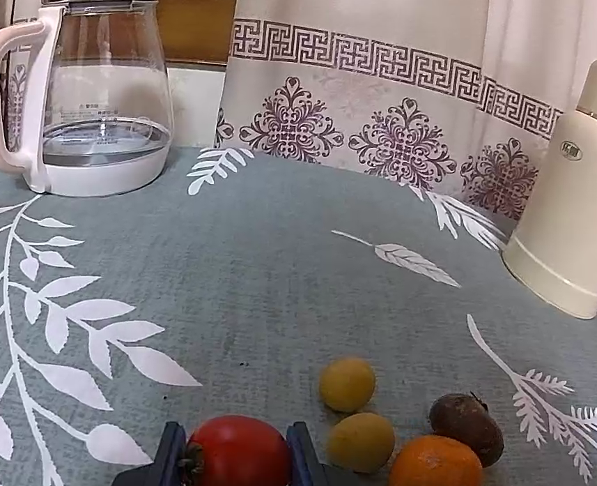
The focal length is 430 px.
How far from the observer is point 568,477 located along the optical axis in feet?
0.574

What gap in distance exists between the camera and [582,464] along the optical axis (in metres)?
0.185

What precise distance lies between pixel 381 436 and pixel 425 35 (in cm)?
50.7

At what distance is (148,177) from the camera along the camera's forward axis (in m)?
0.386

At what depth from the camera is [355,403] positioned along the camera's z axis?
186mm

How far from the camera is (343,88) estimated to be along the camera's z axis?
54.1 cm

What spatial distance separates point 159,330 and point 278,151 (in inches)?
15.48

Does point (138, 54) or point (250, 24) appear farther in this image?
point (250, 24)

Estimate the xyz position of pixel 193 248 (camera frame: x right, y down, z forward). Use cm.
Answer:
(-7.3, 0.3, 29.3)

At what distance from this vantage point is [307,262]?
0.305m

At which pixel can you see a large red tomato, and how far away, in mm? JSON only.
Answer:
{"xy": [237, 468], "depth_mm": 94}

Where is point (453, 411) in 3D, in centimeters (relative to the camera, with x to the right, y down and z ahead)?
(7.1, 7.0, 17.0)

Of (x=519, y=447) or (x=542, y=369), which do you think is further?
(x=542, y=369)

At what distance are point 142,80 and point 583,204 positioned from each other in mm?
418

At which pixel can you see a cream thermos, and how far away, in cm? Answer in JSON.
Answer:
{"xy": [586, 193], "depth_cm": 33.1}

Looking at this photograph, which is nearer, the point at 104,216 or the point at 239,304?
the point at 239,304

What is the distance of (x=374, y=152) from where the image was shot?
0.577 metres

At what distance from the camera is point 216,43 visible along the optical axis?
0.529m

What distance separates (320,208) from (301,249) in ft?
0.295

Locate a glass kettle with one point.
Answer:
(98, 102)
